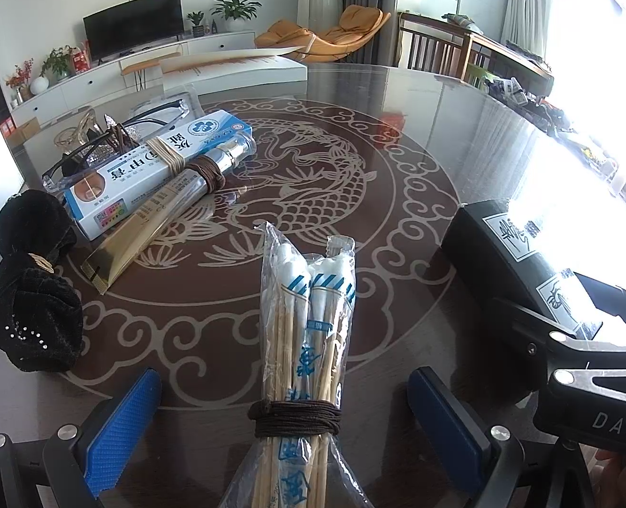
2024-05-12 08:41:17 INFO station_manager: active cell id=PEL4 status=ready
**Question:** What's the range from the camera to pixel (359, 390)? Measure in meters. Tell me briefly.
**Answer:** Along the camera's viewing axis, pixel (359, 390) is 0.115 m out.

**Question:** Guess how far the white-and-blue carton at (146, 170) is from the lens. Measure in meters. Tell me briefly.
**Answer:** The camera sees the white-and-blue carton at (146, 170) at a depth of 0.173 m.

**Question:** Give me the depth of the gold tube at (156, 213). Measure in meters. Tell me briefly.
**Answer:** The distance between the lens and the gold tube at (156, 213) is 0.157 m.

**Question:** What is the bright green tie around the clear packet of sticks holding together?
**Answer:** The tie is dark brown, not green; it holds the packet of wooden sticks.

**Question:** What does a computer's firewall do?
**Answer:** Filters network traffic

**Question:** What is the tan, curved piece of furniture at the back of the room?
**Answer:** A lounge chair

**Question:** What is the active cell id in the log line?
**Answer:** The active cell id is PEL4.

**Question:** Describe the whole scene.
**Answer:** A dark, glossy table with a decorative pattern holds a bundle of wrapped wooden sticks, a gold tube, a blue and white box, glasses and a black box. Black gripper jaws with blue pads reach in from the bottom corners. Behind the table is a bright living room with a television, plants and a tan chair.

